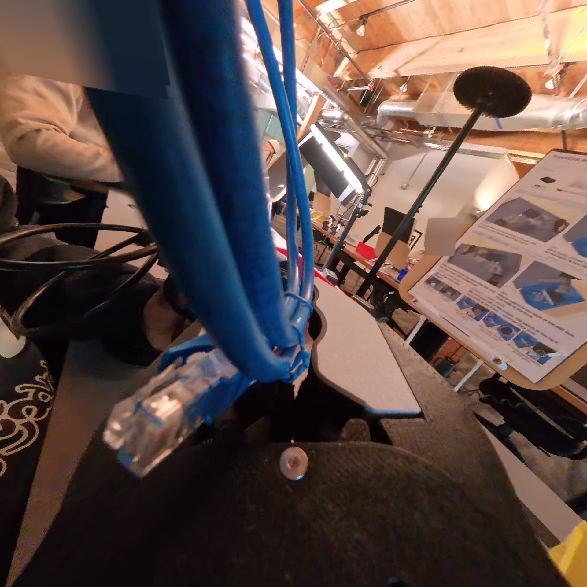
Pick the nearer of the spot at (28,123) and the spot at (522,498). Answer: The spot at (522,498).
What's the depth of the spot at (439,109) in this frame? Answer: 3.27 m.
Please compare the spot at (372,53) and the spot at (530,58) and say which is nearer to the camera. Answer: The spot at (530,58).
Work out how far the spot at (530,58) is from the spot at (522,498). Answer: 3.81 m.
